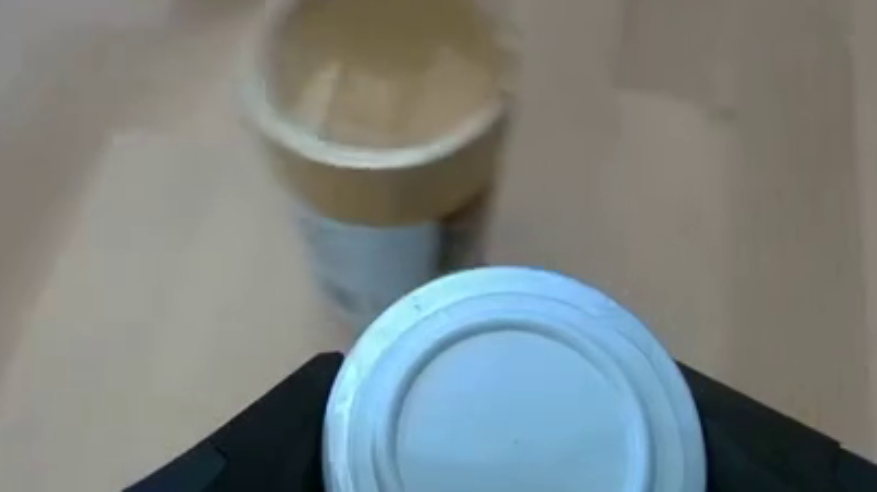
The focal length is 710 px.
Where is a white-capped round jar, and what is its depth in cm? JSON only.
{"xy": [514, 445], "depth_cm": 7.8}
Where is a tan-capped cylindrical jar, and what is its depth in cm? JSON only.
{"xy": [384, 64], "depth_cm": 15.9}
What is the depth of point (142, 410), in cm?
23.3
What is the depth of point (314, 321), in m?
0.25
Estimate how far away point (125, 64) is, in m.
0.30
